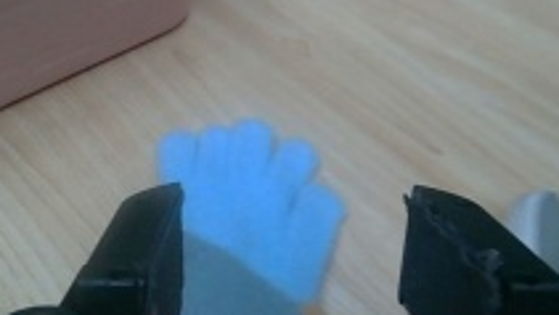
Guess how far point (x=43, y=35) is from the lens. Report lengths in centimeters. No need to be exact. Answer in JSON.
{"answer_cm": 27}
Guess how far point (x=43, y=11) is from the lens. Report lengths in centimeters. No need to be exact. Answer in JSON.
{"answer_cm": 26}
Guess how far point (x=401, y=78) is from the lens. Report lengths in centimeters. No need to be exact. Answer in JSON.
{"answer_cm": 32}
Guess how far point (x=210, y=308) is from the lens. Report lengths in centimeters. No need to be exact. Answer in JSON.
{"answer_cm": 21}
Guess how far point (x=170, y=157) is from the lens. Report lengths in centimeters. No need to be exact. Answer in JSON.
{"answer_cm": 26}
